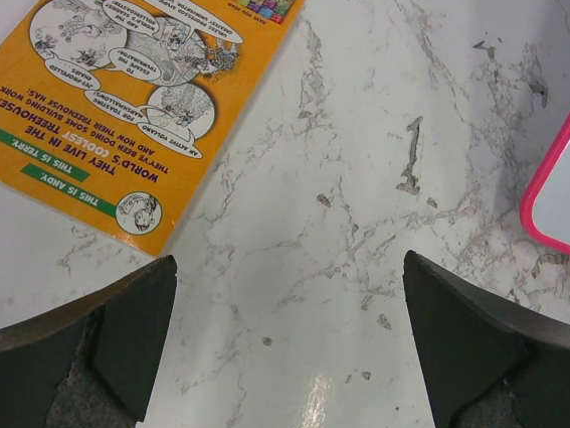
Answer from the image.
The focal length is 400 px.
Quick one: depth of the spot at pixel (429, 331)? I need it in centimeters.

Around 11.9 cm

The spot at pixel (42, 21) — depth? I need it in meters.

Around 0.223 m

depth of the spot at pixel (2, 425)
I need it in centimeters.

Around 6.4 cm

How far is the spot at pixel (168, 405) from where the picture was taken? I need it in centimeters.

Around 20.8 cm

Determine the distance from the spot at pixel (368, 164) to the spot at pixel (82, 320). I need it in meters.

Around 0.217 m

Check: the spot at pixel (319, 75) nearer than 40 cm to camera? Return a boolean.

True

